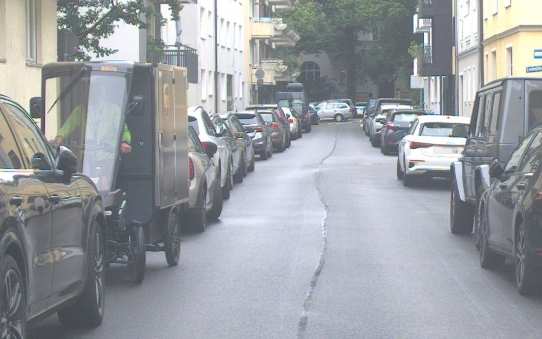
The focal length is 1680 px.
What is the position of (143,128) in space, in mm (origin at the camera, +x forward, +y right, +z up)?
(15910, -1198, 388)

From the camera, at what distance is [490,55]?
6877cm

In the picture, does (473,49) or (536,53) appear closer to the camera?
(536,53)

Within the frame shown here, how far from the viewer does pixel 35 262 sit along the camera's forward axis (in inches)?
373

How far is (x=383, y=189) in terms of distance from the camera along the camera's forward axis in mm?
31364

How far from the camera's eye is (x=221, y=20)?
7911 cm

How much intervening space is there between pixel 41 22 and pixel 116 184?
64.5 ft

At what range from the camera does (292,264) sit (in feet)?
55.0

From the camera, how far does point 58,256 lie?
403 inches

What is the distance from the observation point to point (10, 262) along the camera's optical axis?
8.72 meters

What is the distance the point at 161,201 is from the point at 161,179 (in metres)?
0.21

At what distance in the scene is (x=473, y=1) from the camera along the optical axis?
76707 mm

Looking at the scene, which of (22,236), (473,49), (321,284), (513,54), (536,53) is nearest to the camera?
(22,236)

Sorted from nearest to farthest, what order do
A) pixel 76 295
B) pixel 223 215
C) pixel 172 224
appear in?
pixel 76 295
pixel 172 224
pixel 223 215

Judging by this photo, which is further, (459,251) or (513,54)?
(513,54)

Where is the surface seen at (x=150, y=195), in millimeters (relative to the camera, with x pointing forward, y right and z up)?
(16019, -1148, -248)

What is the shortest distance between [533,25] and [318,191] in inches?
883

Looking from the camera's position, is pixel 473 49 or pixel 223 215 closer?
pixel 223 215

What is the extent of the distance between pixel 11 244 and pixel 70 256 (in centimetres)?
169

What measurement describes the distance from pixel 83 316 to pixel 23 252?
254cm

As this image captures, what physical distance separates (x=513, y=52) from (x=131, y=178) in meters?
43.1

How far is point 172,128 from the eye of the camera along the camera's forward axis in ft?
52.2

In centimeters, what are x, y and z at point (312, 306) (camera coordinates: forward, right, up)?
(1307, 33, -106)
